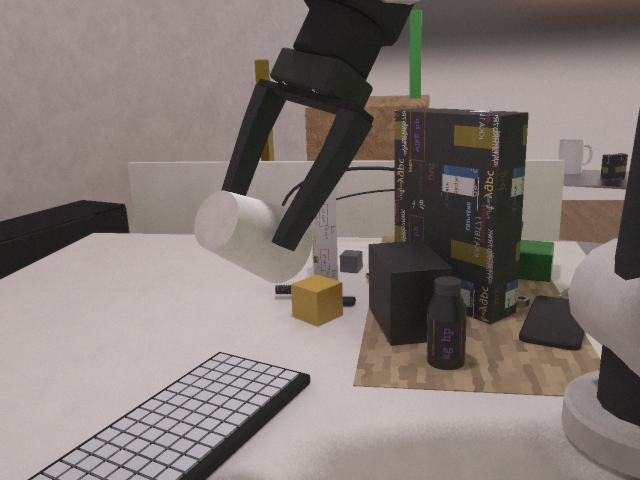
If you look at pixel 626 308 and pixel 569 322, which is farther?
pixel 569 322

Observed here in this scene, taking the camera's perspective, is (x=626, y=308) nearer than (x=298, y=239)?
No

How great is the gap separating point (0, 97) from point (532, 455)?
2824mm

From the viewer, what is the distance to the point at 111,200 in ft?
10.897

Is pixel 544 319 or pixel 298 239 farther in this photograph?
pixel 544 319

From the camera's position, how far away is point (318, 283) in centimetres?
83.6

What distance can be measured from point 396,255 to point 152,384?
34.6 cm

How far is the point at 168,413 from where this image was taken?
0.595 metres

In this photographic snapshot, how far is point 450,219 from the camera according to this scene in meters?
0.820

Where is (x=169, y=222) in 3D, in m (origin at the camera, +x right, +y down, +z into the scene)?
(-0.391, -0.046, 1.538)

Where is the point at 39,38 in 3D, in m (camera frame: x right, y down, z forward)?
(-1.339, -0.962, 2.823)

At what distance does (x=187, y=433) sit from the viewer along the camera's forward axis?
0.565m

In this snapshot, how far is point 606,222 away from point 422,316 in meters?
4.216

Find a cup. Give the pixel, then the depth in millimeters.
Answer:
(249, 236), 434 millimeters

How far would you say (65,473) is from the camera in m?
0.511

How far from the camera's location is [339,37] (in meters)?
0.433

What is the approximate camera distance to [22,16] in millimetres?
2734

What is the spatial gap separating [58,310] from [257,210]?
0.602 metres

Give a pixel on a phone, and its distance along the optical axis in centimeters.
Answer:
(552, 324), 77.7 centimeters
